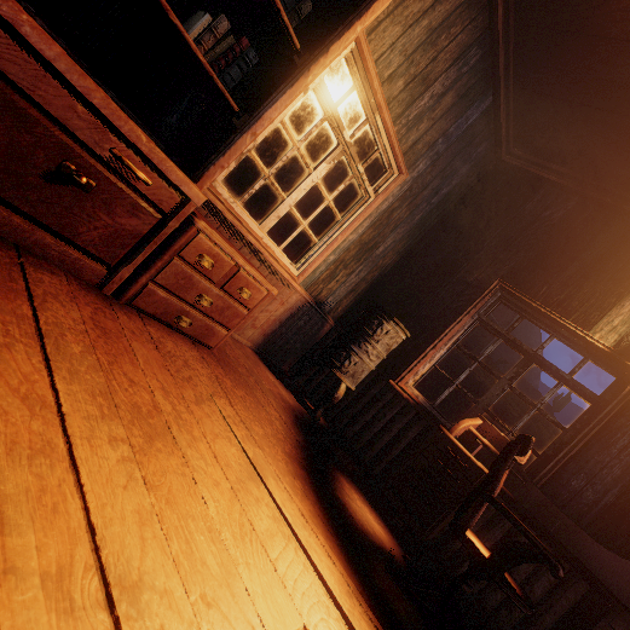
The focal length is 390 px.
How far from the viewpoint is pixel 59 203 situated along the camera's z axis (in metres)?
1.82

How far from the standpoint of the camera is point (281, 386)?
3.94 metres

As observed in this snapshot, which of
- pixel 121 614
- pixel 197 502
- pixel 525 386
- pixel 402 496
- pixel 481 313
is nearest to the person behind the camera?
pixel 121 614

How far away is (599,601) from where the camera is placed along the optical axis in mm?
2707

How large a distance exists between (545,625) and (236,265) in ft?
11.8

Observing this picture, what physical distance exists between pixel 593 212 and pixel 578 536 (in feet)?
10.5

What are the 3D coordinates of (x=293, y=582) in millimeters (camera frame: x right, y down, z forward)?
(-82, 1004, 1452)

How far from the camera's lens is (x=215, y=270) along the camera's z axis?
2.53m

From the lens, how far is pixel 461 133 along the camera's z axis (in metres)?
4.23

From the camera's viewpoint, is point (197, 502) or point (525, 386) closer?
point (197, 502)

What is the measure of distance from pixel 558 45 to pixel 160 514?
456 centimetres

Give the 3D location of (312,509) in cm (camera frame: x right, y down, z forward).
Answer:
(-1, 107, 213)

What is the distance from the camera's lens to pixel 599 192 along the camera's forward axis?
4.20 m

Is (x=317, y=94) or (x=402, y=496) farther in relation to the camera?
(x=402, y=496)

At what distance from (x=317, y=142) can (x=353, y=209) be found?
321 centimetres

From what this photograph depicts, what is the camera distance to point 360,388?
4.42 metres

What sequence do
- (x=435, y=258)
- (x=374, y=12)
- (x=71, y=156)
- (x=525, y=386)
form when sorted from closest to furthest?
(x=71, y=156) < (x=374, y=12) < (x=435, y=258) < (x=525, y=386)

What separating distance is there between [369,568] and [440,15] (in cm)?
406

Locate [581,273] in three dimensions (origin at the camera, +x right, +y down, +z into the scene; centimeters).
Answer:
(272, -42, 399)

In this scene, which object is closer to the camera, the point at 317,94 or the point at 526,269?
the point at 317,94

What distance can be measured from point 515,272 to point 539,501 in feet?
7.51

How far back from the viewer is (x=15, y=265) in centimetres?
166

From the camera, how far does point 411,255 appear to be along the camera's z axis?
4.91 m
